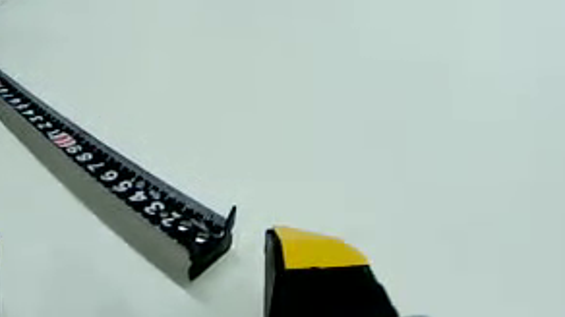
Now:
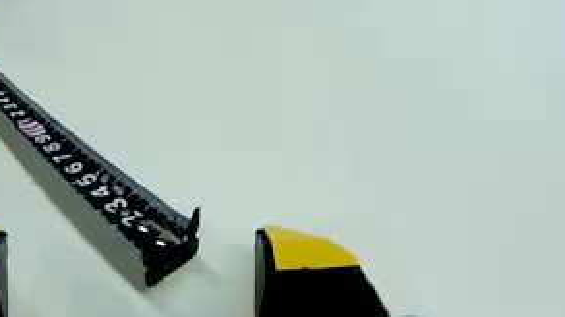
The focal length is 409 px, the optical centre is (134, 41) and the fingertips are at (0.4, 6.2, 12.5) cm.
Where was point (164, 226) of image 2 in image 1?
[202, 224]
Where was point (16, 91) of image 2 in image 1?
[40, 104]
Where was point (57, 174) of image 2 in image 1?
[94, 182]
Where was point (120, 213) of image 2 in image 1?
[160, 215]
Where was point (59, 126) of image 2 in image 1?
[88, 137]
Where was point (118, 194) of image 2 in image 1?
[155, 198]
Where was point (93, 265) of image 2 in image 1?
[129, 265]
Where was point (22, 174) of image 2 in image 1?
[54, 183]
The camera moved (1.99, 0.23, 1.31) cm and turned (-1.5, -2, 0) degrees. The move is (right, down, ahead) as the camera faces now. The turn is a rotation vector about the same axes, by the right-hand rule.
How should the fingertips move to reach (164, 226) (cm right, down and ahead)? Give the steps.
In image 1: (202, 224)
Lens distortion: significant, but it mostly cancels in the depth
Without the rotation = (202, 224) rotated by (1.5, 2, 0) degrees = (216, 212)
Parallax in x = 216 − 164 = 52 px
Pixels from centre = 216 − 134 = 82 px
Depth = (focal length × move right − pixels from centre × move ahead) / parallax = (409 × 1.99 − 82 × 1.31) / 52 = (813.91 − 107.42) / 52 = 706.49 / 52 = 13.6 cm
Right of the camera ≈ 1.1 cm
Down from the camera ≈ 6.6 cm
Offset = (right, down, depth) − fingertips = (1.1, 6.6, 13.6) − (0.4, 6.2, 12.5) = (0.7, 0.4, 1.1) cm
Between the fingers? maybe
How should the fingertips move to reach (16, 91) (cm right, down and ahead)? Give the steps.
In image 1: (40, 104)
Lens distortion: small
Without the rotation = (40, 104) rotated by (1.5, 2, 0) degrees = (55, 93)
Parallax in x = 55 − 16 = 39 px
Pixels from centre = 55 − 134 = -79 px
Depth = (focal length × move right − pixels from centre × move ahead) / parallax = (409 × 1.99 − (-79) × 1.31) / 39 = (813.91 − (-103.49)) / 39 = 917.4 / 39 = 23.5 cm
Right of the camera ≈ -7.0 cm
Down from the camera ≈ 3.0 cm
Offset = (right, down, depth) − fingertips = (-7.0, 3.0, 23.5) − (0.4, 6.2, 12.5) = (-7.4, -3.2, 11.0) cm
Between the fingers? no
